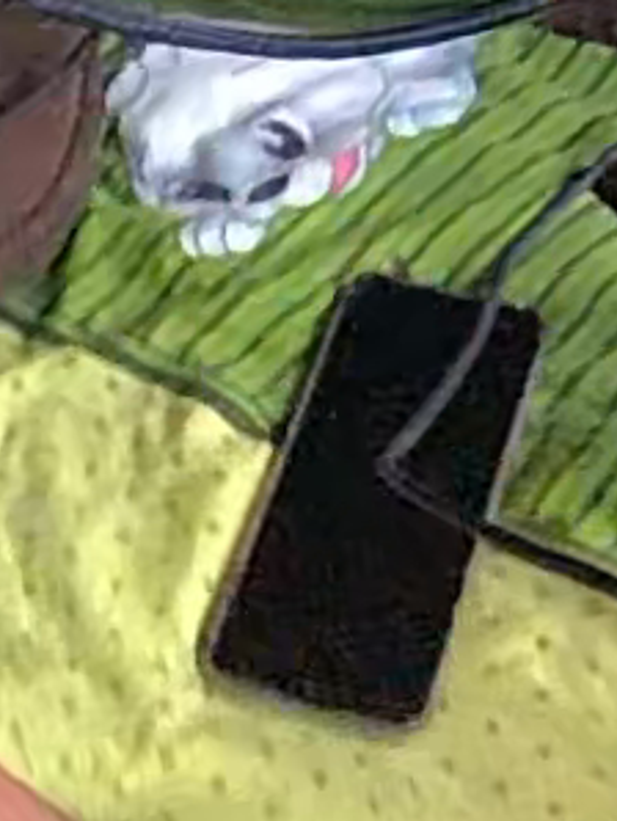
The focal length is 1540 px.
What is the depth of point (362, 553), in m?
0.51
